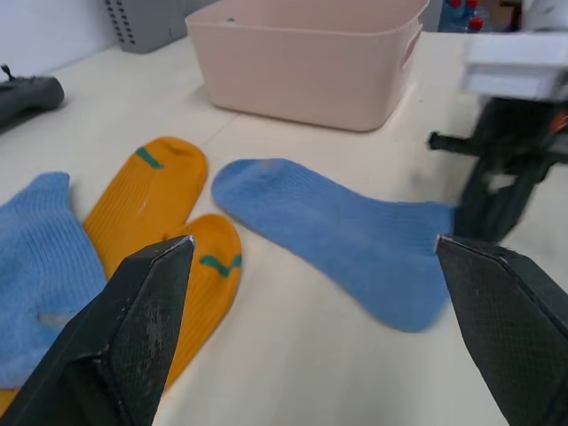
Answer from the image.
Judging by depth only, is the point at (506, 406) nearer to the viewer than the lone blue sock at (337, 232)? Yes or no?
Yes
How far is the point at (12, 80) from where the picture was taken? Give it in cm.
46 cm
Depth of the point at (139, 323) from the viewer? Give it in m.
0.06 m
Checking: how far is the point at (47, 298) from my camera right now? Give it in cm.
21 cm
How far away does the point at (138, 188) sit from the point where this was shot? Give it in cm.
30 cm
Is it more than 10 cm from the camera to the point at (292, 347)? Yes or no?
Yes
